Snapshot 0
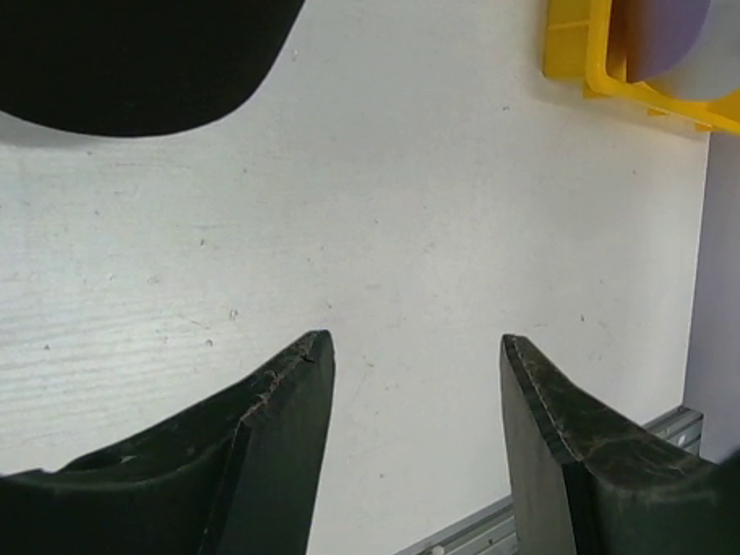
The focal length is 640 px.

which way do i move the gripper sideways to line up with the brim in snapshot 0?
Right
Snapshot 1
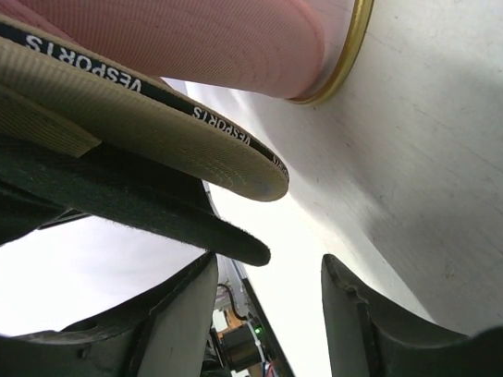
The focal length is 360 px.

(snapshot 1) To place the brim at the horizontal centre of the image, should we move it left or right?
Right
